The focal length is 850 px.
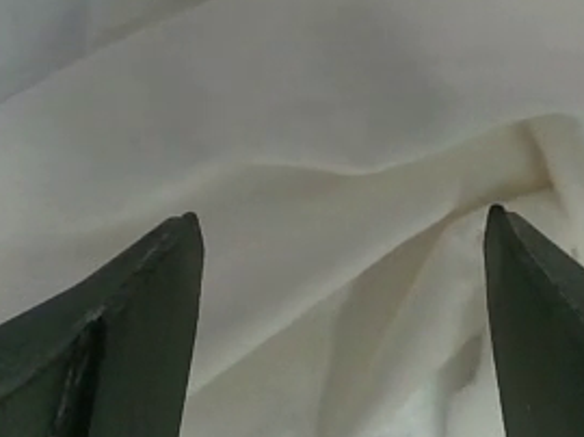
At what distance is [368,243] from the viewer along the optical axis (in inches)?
7.33

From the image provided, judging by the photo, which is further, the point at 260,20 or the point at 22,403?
the point at 260,20

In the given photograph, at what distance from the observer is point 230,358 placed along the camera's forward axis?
0.614 feet

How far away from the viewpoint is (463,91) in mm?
171

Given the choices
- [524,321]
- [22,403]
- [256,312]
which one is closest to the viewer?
[22,403]

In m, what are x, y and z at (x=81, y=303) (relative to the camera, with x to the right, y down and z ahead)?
(-0.025, 0.010, 0.105)

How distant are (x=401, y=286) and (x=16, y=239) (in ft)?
0.283

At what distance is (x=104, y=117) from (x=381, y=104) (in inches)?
2.20

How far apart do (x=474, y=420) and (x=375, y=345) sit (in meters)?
0.056

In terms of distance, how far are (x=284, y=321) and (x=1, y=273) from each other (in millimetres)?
59

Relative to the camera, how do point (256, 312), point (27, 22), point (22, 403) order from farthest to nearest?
point (256, 312) > point (27, 22) > point (22, 403)

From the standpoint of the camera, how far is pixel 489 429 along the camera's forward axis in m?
0.245

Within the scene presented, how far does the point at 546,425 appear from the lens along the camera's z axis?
0.104 m

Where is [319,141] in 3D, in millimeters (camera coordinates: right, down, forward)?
(6, -16, 174)

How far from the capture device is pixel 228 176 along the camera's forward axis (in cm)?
17.9

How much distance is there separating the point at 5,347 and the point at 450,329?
0.420 feet

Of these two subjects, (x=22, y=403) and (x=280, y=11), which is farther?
(x=280, y=11)

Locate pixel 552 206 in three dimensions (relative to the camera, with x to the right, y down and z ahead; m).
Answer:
(0.060, -0.003, 0.193)

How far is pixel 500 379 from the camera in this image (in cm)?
13.4

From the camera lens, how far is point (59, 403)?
0.268 feet

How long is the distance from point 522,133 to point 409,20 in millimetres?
37

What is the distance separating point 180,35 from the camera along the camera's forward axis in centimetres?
16.9
